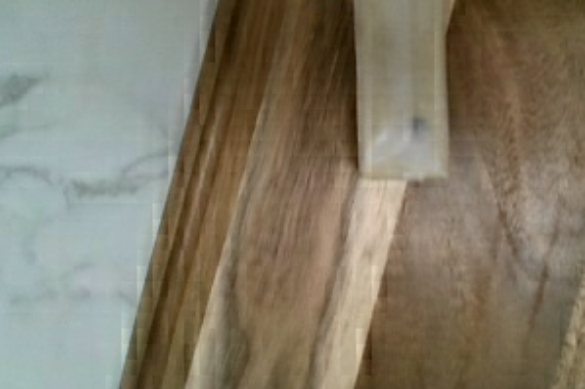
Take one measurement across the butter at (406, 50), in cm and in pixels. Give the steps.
Actual span ≈ 3.0 cm
Edges: (357, 50), (445, 50)
Span in pixels = 445 - 357 = 88 px
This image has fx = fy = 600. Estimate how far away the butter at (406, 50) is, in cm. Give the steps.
Distance from the camera = focal length · actual span / span in pixels = 600 · 3.0 / 88 = 20.5 cm
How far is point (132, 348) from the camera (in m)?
0.245
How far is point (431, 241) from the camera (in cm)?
23.6
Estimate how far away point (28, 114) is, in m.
0.264
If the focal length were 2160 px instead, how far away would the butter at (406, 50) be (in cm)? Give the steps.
Distance from the camera = focal length · actual span / span in pixels = 2160 · 3.0 / 88 = 73.6 cm
